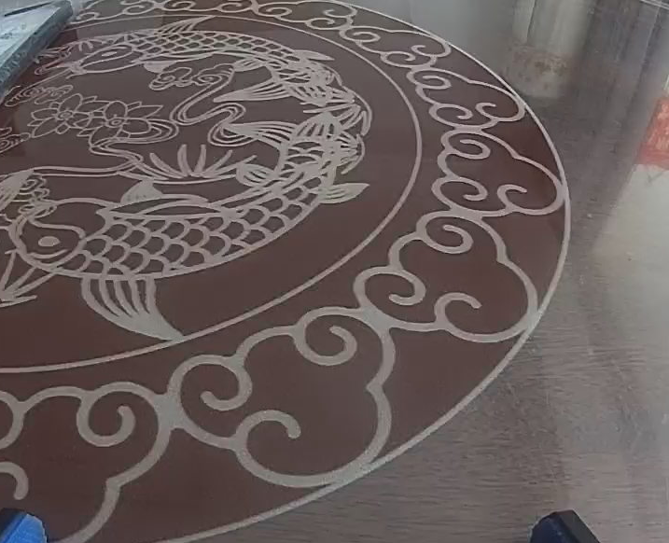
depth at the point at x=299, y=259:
16.6 centimeters.
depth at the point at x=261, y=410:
13.1 centimeters.
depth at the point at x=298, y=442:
12.6 centimeters.
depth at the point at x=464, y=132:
22.1 centimeters.
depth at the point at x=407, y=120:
22.3 centimeters.
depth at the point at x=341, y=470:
12.2 centimeters.
